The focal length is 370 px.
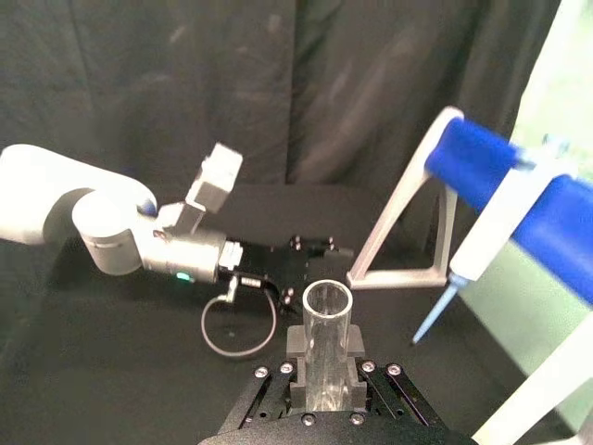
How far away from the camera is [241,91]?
71.1 centimetres

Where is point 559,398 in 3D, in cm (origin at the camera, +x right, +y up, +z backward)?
(18.9, -12.6, -26.0)

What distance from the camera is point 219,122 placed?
29.14 inches

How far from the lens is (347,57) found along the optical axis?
0.705 metres

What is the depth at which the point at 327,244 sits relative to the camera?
0.439 m

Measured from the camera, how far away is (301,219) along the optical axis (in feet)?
2.356

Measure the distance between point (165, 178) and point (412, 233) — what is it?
2.027ft

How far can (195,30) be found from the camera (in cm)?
64.1

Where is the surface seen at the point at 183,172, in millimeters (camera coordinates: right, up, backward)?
(-243, 110, -793)

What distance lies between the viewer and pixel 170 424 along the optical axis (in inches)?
13.94

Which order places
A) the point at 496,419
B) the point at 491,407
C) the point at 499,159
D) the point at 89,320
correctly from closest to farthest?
the point at 496,419 < the point at 499,159 < the point at 491,407 < the point at 89,320

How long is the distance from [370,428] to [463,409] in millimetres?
389

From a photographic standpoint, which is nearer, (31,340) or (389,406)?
(389,406)

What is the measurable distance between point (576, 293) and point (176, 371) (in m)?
0.383

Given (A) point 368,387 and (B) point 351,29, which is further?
(B) point 351,29

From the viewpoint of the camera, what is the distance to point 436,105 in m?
0.776

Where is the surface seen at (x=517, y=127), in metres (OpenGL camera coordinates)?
(0.484, 0.209, -0.790)

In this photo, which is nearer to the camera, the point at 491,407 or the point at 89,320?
the point at 491,407

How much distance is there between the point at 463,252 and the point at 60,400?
1.370 feet

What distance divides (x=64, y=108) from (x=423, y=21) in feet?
2.288

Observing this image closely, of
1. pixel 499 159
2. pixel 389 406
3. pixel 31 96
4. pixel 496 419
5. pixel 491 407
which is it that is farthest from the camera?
pixel 31 96

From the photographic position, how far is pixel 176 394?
1.248 ft

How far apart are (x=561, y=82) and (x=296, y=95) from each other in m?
0.509
